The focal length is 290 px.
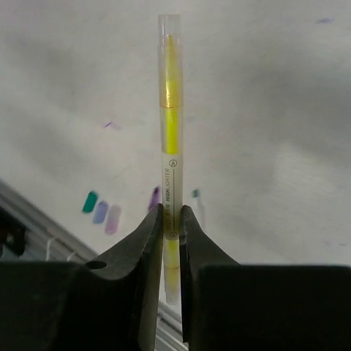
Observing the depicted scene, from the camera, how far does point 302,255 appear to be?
9.88 inches

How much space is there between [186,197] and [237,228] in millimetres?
62

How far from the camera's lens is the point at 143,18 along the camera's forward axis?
0.881 ft

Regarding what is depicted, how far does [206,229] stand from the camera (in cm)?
29.8

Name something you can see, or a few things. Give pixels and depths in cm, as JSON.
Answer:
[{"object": "yellow highlighter pen", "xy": [170, 138], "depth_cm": 12.1}]

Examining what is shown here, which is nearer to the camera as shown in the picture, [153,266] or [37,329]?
[37,329]

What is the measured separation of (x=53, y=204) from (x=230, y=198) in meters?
0.286

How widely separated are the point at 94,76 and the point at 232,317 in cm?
32.9

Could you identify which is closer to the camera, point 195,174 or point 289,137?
point 289,137

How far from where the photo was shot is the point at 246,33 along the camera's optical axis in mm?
225

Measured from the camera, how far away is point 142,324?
7.5cm

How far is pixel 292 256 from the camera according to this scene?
0.256m

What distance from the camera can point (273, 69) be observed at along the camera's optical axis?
0.729 feet

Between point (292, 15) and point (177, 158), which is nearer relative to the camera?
point (177, 158)

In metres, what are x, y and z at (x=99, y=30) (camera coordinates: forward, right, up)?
(0.298, -0.078, 0.150)

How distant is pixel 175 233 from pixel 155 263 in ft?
0.117

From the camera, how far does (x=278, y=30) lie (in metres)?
0.213

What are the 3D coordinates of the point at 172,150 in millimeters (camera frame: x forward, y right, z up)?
(123, -1, 11)
